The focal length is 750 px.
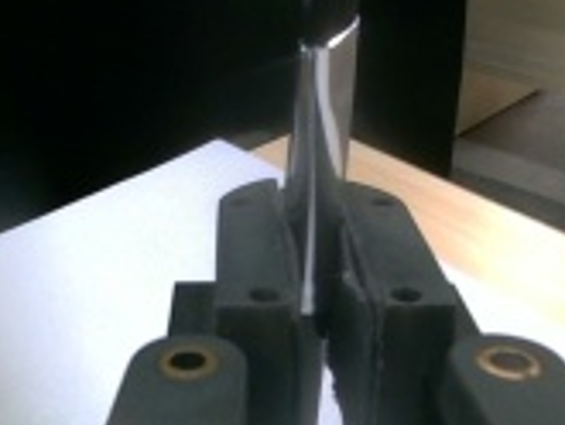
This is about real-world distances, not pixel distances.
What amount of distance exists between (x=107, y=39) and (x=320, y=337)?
2.848ft

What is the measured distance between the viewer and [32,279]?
0.491 meters

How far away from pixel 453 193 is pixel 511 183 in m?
1.304

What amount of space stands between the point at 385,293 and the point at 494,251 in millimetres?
435

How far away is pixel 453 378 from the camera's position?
0.238 ft

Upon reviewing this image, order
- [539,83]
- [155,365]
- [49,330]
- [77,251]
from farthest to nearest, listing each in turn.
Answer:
1. [539,83]
2. [77,251]
3. [49,330]
4. [155,365]

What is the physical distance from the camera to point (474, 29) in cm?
171.1

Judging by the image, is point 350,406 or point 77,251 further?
point 77,251

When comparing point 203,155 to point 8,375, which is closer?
point 8,375

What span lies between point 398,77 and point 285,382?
1283mm

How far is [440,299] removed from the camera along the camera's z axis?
0.078 metres

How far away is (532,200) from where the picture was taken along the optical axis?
1722 millimetres

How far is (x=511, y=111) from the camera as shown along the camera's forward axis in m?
2.095

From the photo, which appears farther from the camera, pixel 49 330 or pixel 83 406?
pixel 49 330

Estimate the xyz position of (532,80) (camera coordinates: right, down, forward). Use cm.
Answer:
(54.5, -28.9, 165.2)

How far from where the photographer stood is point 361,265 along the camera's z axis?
3.39 inches

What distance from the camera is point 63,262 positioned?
1.658 feet

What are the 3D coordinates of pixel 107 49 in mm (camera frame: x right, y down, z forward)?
(-217, -202, 906)

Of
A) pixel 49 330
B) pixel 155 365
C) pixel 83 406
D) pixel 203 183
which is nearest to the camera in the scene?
pixel 155 365

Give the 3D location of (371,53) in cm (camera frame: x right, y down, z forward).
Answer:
(15.1, -27.4, 128.2)

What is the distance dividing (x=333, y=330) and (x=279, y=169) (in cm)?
49.2

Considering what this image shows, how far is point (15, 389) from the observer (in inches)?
15.92

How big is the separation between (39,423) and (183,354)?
34.4 cm
